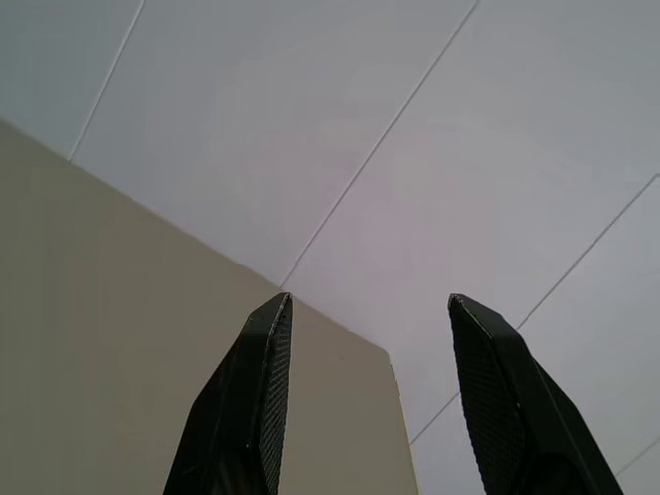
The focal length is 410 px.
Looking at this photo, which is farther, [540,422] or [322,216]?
[322,216]

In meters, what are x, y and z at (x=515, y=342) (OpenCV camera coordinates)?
(0.036, 0.019, 0.078)

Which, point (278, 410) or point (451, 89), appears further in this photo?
point (451, 89)

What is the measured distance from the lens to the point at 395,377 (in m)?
0.759

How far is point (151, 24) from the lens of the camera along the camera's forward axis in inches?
23.75

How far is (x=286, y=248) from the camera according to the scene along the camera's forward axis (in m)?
0.715

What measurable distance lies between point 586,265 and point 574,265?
0.060 feet

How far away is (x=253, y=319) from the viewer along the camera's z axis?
0.089 metres

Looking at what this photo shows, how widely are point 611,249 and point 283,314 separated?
2.477 ft

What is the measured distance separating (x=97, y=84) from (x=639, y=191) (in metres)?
0.874

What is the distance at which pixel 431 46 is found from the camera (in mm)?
604

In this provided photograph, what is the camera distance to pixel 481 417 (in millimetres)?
80

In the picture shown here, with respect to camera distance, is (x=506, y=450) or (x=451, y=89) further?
(x=451, y=89)

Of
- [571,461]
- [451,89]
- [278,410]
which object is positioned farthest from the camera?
[451,89]

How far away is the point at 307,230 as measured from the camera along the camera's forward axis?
704mm

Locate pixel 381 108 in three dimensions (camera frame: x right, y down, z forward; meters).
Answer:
(0.086, -0.210, 0.634)

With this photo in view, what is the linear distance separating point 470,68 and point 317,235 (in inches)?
13.85

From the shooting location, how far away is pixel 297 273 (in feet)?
2.392

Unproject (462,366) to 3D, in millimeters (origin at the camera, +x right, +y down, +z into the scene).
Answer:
(31, 28, 93)

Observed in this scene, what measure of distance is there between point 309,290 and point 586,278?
0.474m

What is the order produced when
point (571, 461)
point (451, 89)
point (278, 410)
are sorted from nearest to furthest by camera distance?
point (571, 461) → point (278, 410) → point (451, 89)

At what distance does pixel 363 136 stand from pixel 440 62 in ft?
0.512

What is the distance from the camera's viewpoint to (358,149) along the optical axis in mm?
657
